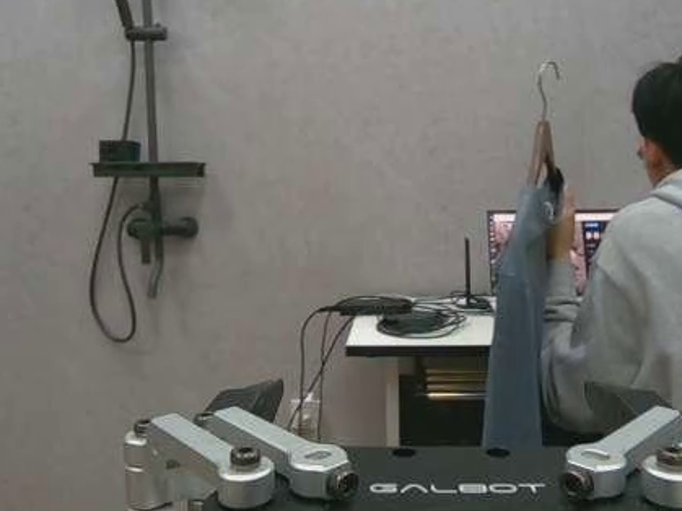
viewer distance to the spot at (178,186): 1.88 m
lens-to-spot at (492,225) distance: 1.62 m
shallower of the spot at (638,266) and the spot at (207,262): The spot at (638,266)
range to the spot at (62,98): 1.89 m
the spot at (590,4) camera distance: 1.70 m
